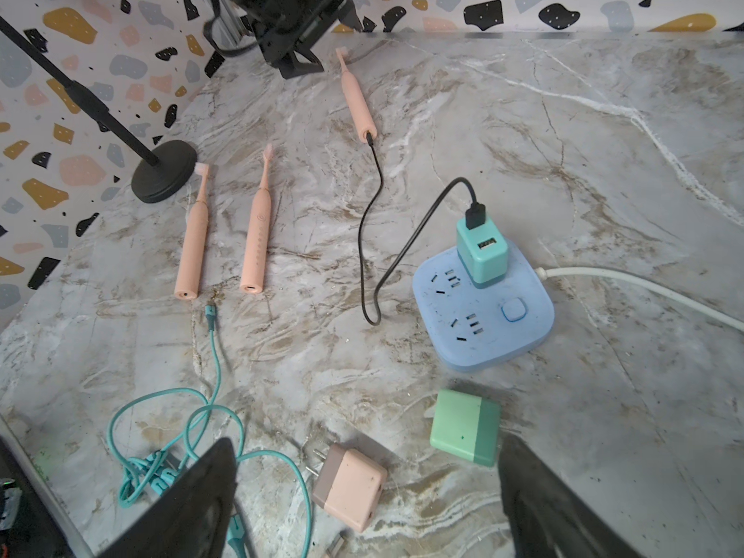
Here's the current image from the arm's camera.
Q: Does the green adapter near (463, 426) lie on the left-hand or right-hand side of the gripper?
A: Right, I think.
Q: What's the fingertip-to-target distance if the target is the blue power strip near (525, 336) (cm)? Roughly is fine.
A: About 19 cm from the blue power strip near (525, 336).
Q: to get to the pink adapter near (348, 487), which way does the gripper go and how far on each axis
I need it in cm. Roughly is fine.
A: 2 cm to the left, 15 cm down and 8 cm forward to reach the pink adapter near (348, 487).
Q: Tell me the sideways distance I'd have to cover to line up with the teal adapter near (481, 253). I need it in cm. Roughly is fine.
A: From here, 8 cm to the right.
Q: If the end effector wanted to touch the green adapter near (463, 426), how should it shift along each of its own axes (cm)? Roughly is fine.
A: The hand-frame displacement from the fingertips to the green adapter near (463, 426) is 7 cm to the right, 11 cm down and 10 cm forward.
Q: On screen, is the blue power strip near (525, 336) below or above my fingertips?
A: In the camera image, the blue power strip near (525, 336) is above the fingertips.
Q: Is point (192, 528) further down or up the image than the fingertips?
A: In the image, point (192, 528) appears further down.
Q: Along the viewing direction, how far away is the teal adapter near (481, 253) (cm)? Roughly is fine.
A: Maybe 23 cm.
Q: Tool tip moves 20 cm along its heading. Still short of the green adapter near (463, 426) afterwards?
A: nope
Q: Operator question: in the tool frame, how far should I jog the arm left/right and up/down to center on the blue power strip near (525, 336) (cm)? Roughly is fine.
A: The in-plane displacement from the gripper axis to the blue power strip near (525, 336) amounts to 12 cm to the right and 6 cm down.
